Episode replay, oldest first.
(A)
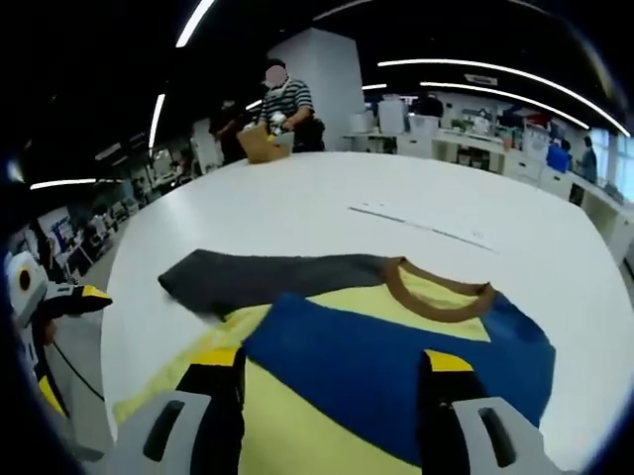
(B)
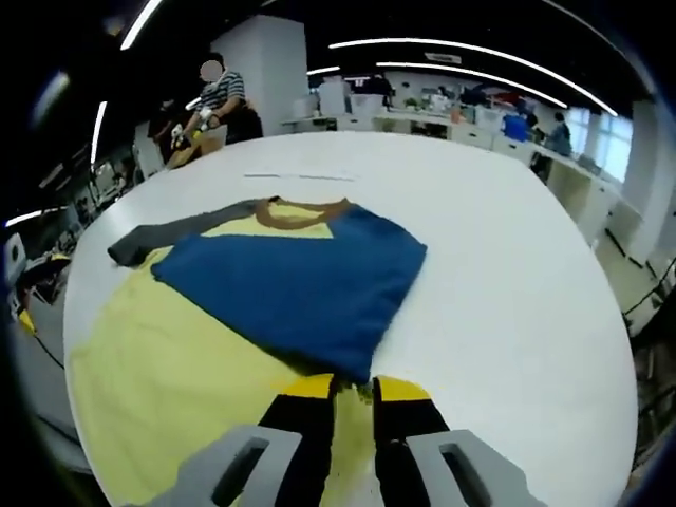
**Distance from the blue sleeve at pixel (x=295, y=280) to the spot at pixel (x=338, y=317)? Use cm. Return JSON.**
{"answer_cm": 5.2}

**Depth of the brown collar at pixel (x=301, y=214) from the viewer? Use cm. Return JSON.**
{"answer_cm": 27.3}

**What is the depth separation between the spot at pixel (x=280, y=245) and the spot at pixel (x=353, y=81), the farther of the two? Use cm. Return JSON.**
{"answer_cm": 334.6}

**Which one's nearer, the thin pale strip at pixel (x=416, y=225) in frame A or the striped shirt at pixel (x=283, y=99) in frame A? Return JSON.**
{"answer": "thin pale strip"}

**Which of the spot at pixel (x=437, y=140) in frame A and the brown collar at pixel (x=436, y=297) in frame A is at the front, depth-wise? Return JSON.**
{"answer": "brown collar at pixel (x=436, y=297) in frame A"}

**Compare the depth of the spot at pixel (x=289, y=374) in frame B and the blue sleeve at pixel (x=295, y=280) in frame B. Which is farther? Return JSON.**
{"answer": "blue sleeve at pixel (x=295, y=280) in frame B"}

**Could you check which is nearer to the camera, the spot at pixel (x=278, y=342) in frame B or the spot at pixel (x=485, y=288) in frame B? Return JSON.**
{"answer": "spot at pixel (x=278, y=342) in frame B"}

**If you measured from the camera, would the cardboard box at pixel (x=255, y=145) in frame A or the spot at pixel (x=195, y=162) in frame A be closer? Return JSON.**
{"answer": "cardboard box at pixel (x=255, y=145) in frame A"}

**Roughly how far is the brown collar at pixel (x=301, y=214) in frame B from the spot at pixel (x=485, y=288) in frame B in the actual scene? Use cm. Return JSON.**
{"answer_cm": 22.4}

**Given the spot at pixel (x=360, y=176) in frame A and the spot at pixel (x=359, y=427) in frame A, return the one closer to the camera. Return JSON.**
{"answer": "spot at pixel (x=359, y=427) in frame A"}

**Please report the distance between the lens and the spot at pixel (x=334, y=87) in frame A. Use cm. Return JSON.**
{"answer_cm": 229.6}

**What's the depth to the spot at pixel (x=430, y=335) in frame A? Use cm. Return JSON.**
{"answer_cm": 15.9}

